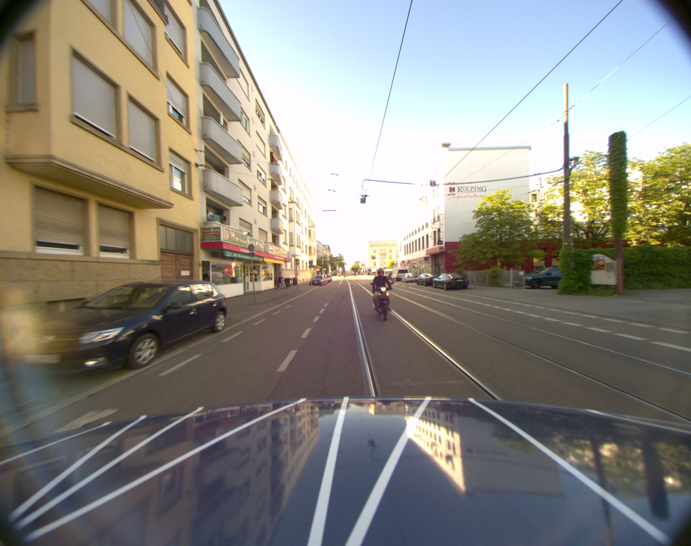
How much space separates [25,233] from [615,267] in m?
21.5

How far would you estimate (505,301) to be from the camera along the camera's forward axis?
44.2ft

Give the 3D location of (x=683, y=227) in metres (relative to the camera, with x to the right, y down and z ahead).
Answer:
(31.92, -4.61, 23.04)

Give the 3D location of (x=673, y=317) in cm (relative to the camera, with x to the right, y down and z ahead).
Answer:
(1035, 133, 769)

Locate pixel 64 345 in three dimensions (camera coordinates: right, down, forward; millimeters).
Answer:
(-4173, 1022, 3585)

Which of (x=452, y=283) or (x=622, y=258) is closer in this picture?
(x=622, y=258)

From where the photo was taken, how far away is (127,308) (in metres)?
5.49

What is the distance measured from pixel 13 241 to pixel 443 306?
44.6 feet

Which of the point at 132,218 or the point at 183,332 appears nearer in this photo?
the point at 183,332

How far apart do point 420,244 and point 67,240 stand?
137 ft

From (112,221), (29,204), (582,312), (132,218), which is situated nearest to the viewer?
(29,204)

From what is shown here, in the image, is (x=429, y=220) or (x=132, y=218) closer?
(x=132, y=218)

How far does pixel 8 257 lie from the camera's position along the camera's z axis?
535 centimetres

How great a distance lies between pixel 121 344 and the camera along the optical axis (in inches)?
154

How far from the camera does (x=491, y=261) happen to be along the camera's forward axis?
26.4m

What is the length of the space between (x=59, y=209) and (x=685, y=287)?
87.7 feet

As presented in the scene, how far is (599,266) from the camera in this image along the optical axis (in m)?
12.6

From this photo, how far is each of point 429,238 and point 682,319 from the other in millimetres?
30381

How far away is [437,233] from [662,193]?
19718mm

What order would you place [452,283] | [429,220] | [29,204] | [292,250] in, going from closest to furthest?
[29,204] → [452,283] → [292,250] → [429,220]

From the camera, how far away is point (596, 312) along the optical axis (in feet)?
30.2

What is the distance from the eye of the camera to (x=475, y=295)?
16.7 m

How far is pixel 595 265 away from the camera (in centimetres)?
1273
